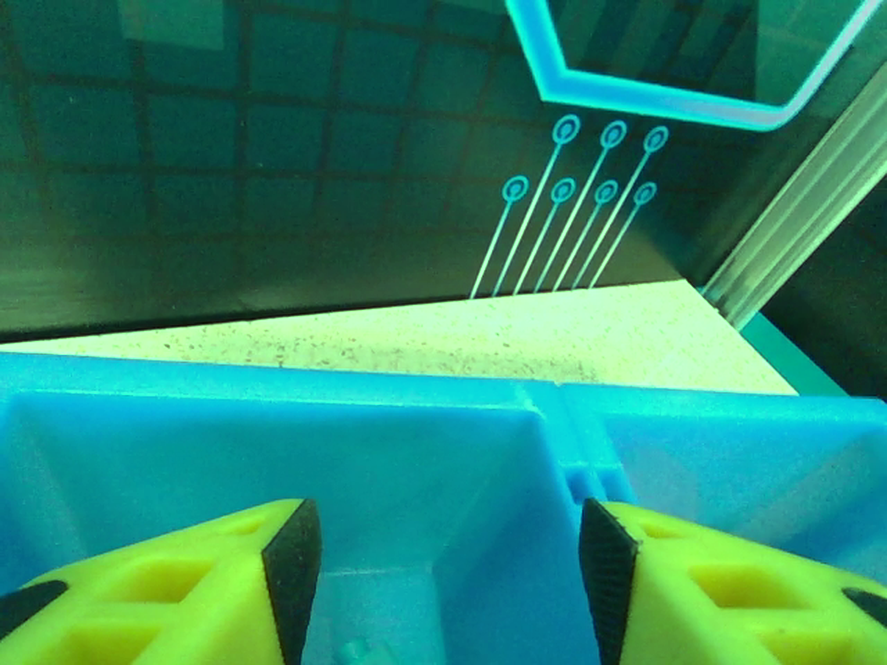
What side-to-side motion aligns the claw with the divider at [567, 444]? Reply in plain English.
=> Probably 3.3 cm right.
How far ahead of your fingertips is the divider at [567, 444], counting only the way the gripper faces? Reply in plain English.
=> Around 5.6 cm to go.
